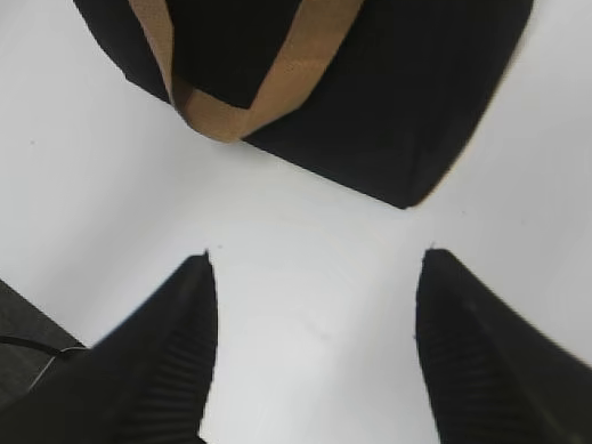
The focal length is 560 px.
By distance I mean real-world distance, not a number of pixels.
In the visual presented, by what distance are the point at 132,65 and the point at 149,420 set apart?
33.2cm

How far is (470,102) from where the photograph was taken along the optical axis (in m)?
0.29

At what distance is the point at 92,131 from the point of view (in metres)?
0.40

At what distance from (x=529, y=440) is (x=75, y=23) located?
1.448ft

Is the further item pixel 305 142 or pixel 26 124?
pixel 26 124

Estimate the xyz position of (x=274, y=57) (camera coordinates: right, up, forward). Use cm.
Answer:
(-1.1, 8.0, 26.9)

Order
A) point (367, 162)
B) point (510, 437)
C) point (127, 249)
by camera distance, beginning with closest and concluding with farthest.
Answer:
1. point (510, 437)
2. point (367, 162)
3. point (127, 249)

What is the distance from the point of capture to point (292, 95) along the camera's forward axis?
0.898 ft

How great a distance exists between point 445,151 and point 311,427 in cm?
17.3

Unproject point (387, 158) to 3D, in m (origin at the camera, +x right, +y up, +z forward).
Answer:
(0.048, 0.033, 0.289)

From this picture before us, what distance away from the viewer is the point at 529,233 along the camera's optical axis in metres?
0.33

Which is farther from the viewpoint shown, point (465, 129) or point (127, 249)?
point (127, 249)

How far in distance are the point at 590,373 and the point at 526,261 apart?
266 millimetres

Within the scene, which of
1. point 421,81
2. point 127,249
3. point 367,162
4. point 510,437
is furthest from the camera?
point 127,249

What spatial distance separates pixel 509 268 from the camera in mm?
325

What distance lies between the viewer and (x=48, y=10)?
0.43 meters

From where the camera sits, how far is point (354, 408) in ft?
1.06

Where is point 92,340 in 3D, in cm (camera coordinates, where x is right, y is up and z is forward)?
(-12.6, -7.3, 36.3)

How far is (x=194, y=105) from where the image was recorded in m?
0.33

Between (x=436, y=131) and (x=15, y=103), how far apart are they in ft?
1.02

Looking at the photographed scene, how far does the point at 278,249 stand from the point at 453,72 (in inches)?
6.35

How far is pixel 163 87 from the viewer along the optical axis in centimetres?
37.1

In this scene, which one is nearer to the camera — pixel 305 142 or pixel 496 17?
pixel 496 17
